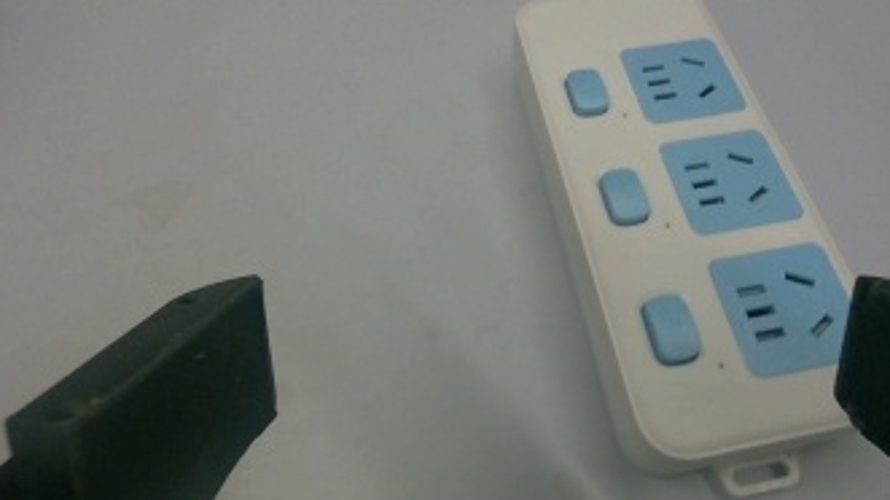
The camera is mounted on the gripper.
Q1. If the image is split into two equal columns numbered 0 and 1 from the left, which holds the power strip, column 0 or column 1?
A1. Column 1

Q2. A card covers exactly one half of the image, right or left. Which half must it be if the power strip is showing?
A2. Left

